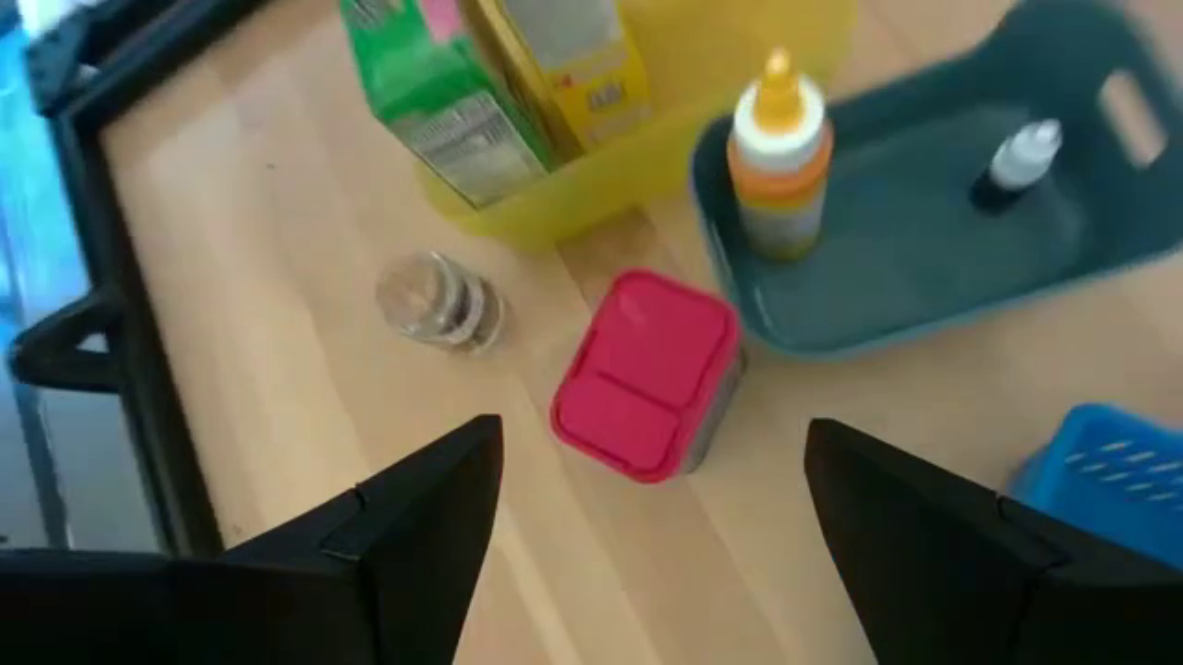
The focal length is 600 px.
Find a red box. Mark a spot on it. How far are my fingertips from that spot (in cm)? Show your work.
Where the fingertips would meet: at (652, 443), depth: about 11.0 cm
Red box: at (646, 372), depth: about 19.6 cm
Ahead = object depth - fingertip depth = 19.6 - 11.0 = 8.6 cm
Right of the fingertips: about 0.6 cm
Down from the fingertips: about -0.8 cm
Distance = sqrt(ahead^2 + right^2 + down^2) = sqrt(8.6^2 + 0.6^2 + (-0.8)^2) = 8.7 cm
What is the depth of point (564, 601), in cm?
27.0
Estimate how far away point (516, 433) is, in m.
0.292
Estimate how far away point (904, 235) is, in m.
0.257
